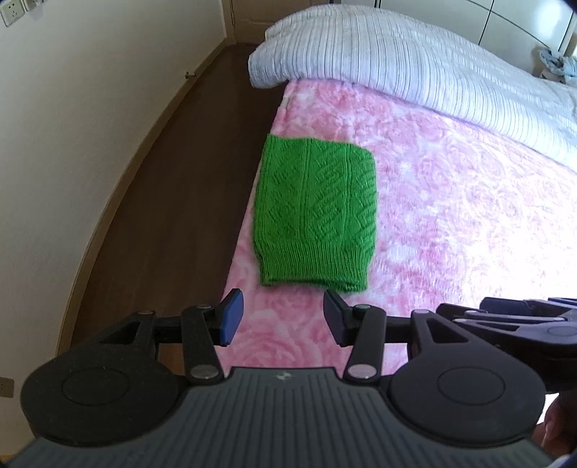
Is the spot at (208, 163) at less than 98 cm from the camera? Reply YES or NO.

NO

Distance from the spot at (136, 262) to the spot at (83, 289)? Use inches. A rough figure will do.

Roughly 13 in

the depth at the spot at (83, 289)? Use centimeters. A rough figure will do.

Roughly 98 cm

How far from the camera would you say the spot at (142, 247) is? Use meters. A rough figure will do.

Roughly 1.09 m

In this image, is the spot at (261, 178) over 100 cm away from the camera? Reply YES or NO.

NO

